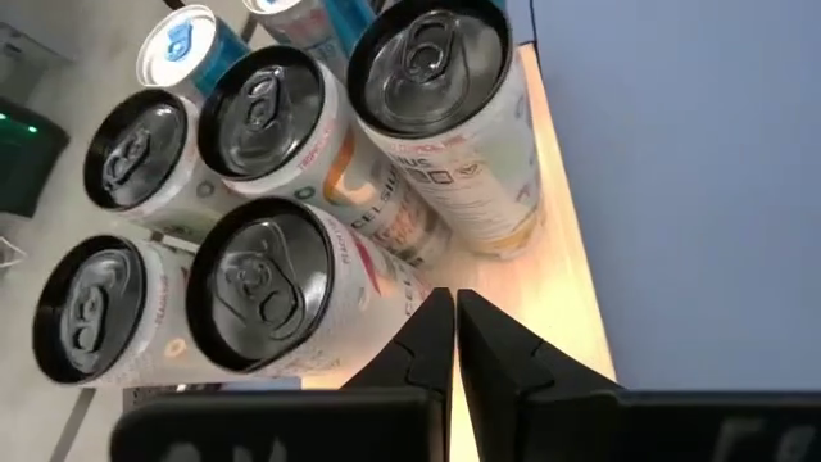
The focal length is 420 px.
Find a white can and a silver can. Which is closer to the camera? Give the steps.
White can: pixel (112, 335), depth: about 12.8 cm
Silver can: pixel (149, 181), depth: about 15.6 cm
Compare the depths: 12.8 < 15.6
Closer to the camera: white can
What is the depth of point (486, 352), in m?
0.073
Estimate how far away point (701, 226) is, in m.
0.269
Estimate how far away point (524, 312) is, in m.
0.252
